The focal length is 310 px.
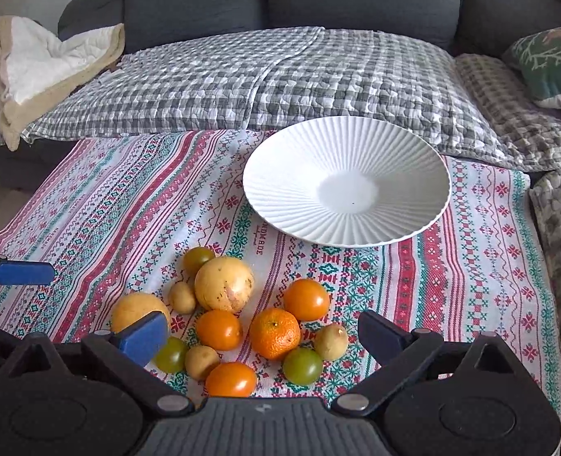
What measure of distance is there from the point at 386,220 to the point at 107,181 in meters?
0.40

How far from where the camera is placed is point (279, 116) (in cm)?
42.0

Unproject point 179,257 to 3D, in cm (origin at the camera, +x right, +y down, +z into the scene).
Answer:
(-10.2, 2.9, 29.5)

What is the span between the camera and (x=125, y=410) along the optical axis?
0.147ft

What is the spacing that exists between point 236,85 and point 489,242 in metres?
0.41

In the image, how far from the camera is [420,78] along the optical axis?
0.42m

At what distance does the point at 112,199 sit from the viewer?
1.256ft

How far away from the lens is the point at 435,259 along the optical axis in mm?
257

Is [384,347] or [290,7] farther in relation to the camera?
[290,7]

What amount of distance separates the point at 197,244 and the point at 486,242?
0.30 m

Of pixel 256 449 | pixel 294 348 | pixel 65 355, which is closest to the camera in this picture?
pixel 256 449

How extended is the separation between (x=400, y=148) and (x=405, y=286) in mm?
171

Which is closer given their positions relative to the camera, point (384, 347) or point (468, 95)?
point (384, 347)

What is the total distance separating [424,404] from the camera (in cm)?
4.9

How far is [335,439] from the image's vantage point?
0.04m

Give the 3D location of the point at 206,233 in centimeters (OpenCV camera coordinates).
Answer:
(-7.9, 0.6, 31.8)

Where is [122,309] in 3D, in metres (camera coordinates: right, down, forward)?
(-0.128, 0.066, 0.218)

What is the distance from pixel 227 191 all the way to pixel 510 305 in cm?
31.4

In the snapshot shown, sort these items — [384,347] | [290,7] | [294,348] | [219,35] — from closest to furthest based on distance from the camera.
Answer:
[384,347]
[294,348]
[290,7]
[219,35]

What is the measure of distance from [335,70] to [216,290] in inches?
15.65

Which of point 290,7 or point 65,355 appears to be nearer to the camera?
point 65,355

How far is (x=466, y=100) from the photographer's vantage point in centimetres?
38.8

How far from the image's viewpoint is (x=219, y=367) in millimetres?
196
